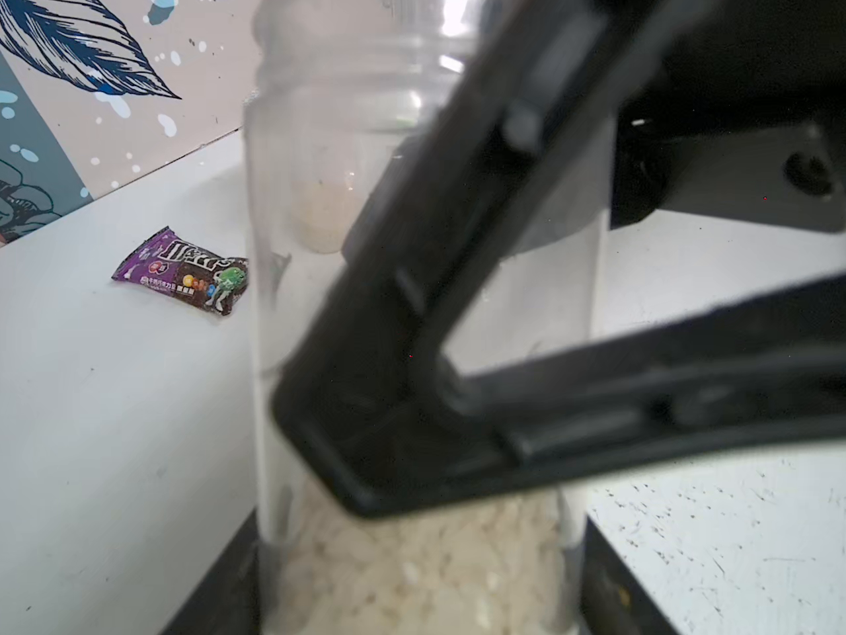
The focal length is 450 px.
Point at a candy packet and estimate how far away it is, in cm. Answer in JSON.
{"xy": [182, 272], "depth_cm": 36.4}
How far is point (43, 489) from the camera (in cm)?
26.1
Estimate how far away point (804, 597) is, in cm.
21.5
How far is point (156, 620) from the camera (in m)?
0.214
